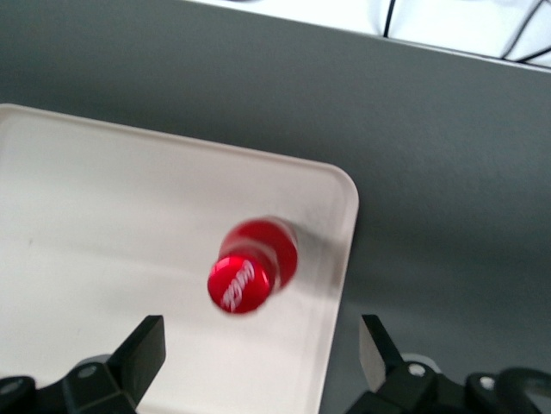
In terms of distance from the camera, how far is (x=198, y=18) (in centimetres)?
32.6

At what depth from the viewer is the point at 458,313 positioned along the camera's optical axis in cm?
31.7

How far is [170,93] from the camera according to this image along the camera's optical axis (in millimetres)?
325

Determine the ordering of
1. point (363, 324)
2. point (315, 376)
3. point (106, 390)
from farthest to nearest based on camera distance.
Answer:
point (315, 376) → point (363, 324) → point (106, 390)

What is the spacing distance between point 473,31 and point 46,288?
1.617 ft

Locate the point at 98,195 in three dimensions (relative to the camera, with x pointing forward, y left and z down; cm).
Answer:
(32.4, 17.8, -1.2)

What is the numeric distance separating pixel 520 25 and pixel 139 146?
1.296 feet

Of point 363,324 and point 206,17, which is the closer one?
point 363,324

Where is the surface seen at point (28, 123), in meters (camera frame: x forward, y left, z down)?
(0.326, 0.249, -0.083)

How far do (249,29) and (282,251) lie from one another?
24.1 cm

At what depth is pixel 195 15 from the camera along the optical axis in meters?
0.33

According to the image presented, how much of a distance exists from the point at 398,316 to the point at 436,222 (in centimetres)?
9.7

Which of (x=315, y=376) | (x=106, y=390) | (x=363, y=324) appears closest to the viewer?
(x=106, y=390)

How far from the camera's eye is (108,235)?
0.32 meters

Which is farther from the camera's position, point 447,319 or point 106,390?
point 447,319

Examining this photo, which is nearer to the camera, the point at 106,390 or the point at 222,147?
the point at 106,390

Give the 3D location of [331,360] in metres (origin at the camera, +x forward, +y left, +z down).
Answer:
(0.317, -0.050, 0.148)

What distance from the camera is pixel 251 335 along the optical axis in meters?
0.32

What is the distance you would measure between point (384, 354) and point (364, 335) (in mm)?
24

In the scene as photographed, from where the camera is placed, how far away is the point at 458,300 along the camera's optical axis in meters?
0.32

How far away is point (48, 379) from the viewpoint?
0.32 meters

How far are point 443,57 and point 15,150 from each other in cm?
43.2

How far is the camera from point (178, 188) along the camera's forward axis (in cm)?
32.2
